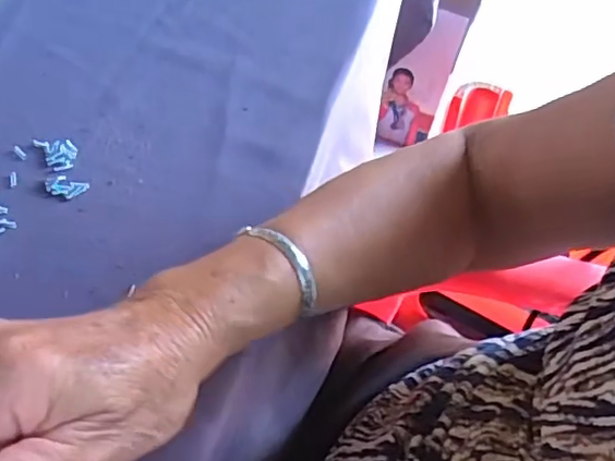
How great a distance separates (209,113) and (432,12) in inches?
26.46

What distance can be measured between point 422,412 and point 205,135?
227mm

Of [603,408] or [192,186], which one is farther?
[192,186]

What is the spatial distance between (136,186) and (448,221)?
0.194 m

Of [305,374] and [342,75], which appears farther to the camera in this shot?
[342,75]

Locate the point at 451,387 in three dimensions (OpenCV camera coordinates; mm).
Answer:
(72, 79, 321)

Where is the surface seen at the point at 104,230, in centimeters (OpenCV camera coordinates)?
(-12.2, 0.0, 36.8)

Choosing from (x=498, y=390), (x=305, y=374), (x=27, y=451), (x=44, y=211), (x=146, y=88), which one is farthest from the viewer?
(x=146, y=88)

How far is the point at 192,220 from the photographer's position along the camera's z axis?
377mm

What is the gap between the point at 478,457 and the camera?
261mm

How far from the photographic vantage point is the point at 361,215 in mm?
322

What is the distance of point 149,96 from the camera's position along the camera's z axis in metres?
0.446

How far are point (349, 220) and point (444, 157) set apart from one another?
0.249ft

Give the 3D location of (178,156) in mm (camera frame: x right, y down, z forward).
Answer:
(-86, -50, 412)

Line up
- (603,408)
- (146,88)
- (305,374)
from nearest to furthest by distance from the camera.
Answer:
(603,408), (305,374), (146,88)

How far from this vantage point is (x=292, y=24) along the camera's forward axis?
51.6 centimetres

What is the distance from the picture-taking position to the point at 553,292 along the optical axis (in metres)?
0.419

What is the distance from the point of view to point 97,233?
366 millimetres

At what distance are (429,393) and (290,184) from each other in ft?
0.526

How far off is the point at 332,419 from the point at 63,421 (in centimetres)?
26.5

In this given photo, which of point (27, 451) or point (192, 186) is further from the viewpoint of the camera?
point (192, 186)

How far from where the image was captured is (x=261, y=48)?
0.491m

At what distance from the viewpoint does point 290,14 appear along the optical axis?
0.524 meters
